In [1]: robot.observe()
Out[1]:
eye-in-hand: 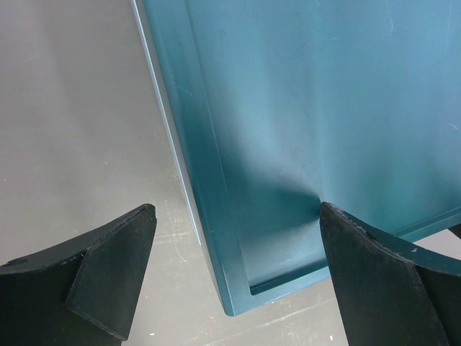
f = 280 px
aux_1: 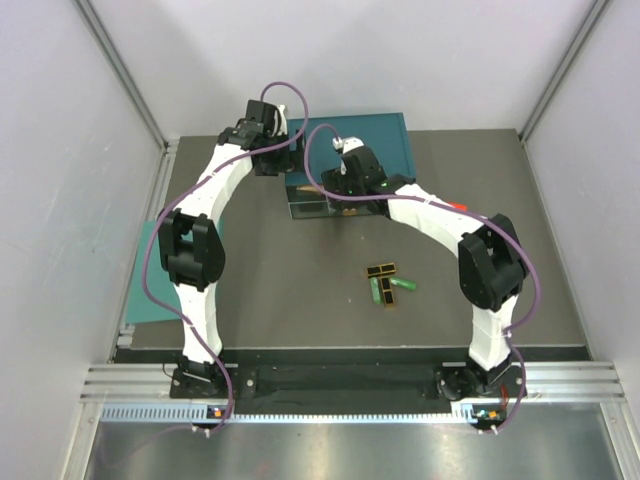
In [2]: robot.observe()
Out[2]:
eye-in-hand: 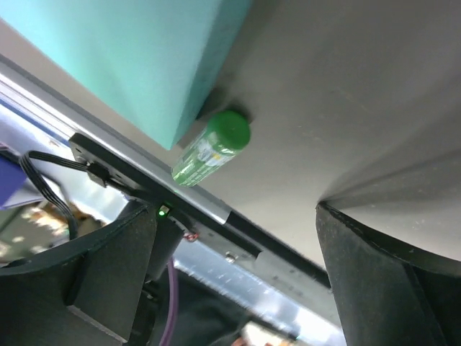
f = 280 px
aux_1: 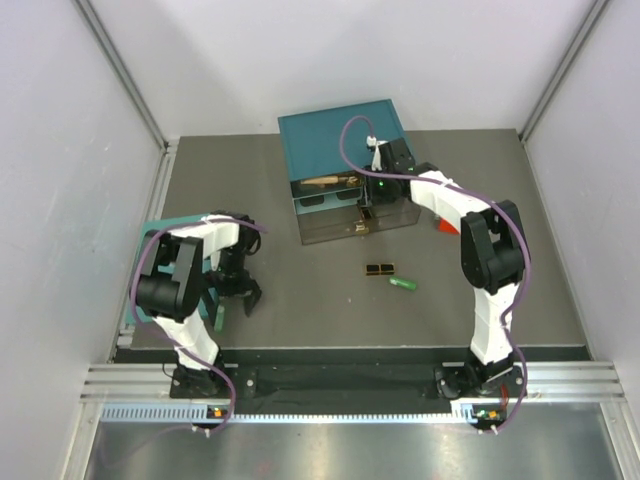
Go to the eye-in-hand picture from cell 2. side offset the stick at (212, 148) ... 1.0 cm to the left
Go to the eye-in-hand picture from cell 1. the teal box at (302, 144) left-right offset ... 3.4 cm to the right
